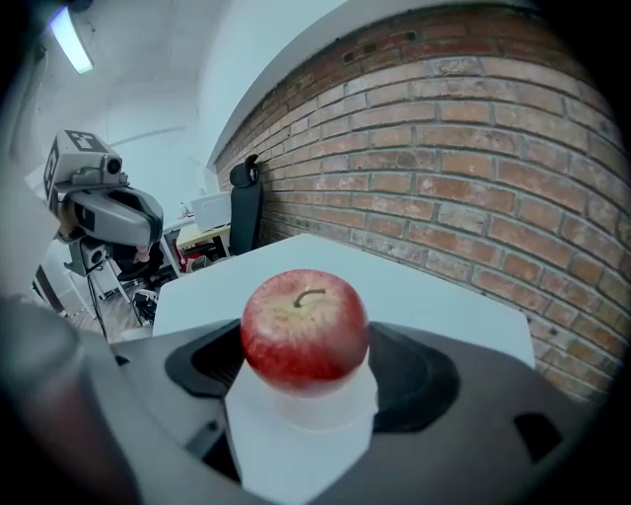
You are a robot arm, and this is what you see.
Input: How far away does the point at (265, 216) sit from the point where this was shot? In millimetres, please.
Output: 973
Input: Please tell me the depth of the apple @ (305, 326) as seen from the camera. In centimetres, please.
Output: 6.0
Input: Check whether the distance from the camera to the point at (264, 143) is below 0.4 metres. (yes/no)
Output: No.
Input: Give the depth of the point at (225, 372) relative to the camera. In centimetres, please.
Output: 5.9
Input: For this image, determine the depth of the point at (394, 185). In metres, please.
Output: 0.335
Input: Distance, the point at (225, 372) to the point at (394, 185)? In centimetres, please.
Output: 44.9
